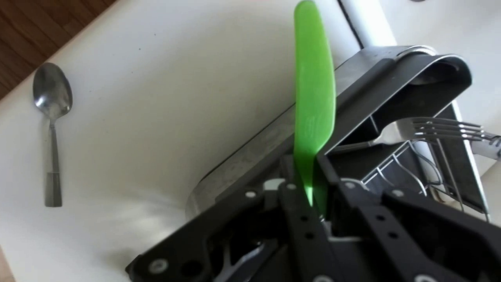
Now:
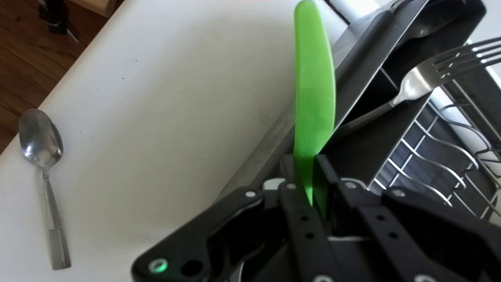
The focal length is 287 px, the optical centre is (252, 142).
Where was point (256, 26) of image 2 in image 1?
[274, 26]
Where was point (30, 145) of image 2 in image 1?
[42, 97]
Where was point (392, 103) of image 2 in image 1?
[370, 143]
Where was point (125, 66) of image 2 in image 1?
[142, 38]
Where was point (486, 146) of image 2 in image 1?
[438, 179]
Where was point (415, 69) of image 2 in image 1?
[396, 122]
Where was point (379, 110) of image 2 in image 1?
[360, 145]
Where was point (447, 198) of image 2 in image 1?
hidden
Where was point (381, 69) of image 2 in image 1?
[370, 117]
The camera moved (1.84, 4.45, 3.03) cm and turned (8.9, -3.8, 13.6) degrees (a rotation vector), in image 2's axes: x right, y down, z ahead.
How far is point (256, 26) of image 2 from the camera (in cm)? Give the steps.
Match in image 1: (274, 26)
Lens distortion: small
With the camera's turn undone = (274, 26) rotated by (-8.9, 3.8, -13.6) degrees = (270, 70)
Shift in y = 70 − 26 = 44 px
Pixels from centre = 70 − 142 = -72 px
Depth = (focal length × move down − pixels from centre × move ahead) / shift = (287 × 4.45 − (-72) × 3.03) / 44 = (1277.15 − (-218.16)) / 44 = 1495.31 / 44 = 34.0 cm
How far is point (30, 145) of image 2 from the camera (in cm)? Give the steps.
Match in image 1: (42, 97)
Lens distortion: small
With the camera's turn undone = (42, 97) rotated by (-8.9, 3.8, -13.6) degrees = (70, 189)
Shift in y = 189 − 145 = 44 px
Pixels from centre = 189 − 142 = 47 px
Depth = (focal length × move down − pixels from centre × move ahead) / shift = (287 × 4.45 − 47 × 3.03) / 44 = (1277.15 − 142.41) / 44 = 1134.74 / 44 = 25.8 cm
